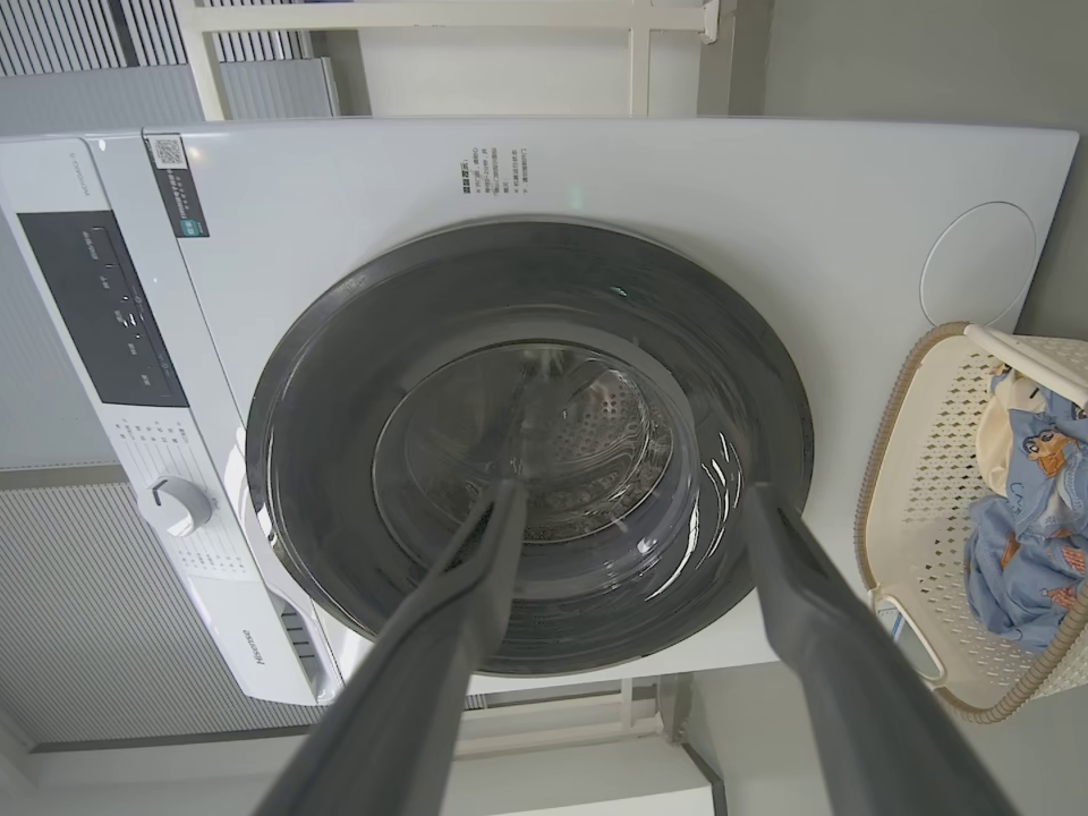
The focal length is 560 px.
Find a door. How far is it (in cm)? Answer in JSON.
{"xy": [347, 374], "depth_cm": 40.7}
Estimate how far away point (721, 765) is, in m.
1.465
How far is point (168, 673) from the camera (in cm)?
167.4
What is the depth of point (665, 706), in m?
1.785
